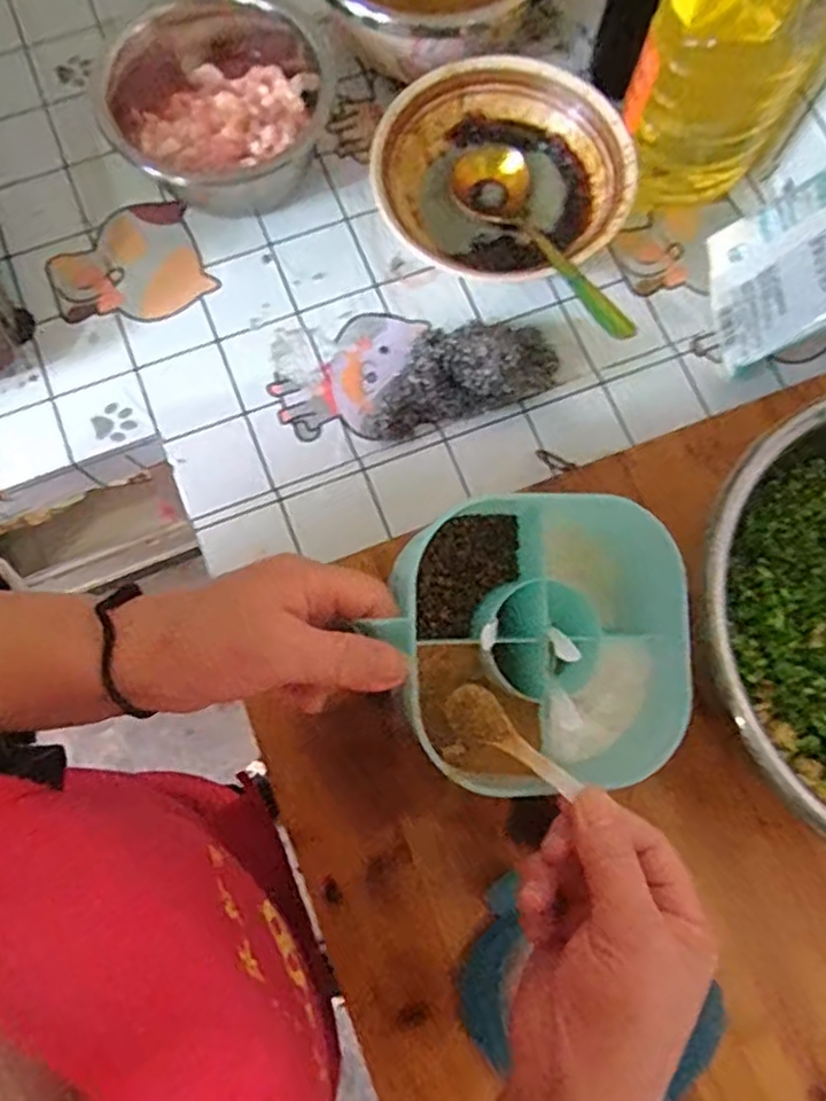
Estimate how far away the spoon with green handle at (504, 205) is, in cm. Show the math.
Edges: (452, 167), (636, 327)
Physical size ≈ 16.3 cm
Size in pixels = √((636 - 452)² + (327 - 167)²) = 244 px
Focal length ≈ 750 px
Distance = focal length × physical size / size in pixels = 750 × 16.3 / 244 = 50.1 cm
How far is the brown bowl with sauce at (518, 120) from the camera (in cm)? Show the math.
Edges: (369, 167), (637, 167)
Physical size ≈ 19.0 cm
Size in pixels = 637 - 369 = 268 px
Distance = focal length × physical size / size in pixels = 750 × 19.0 / 268 = 53.2 cm
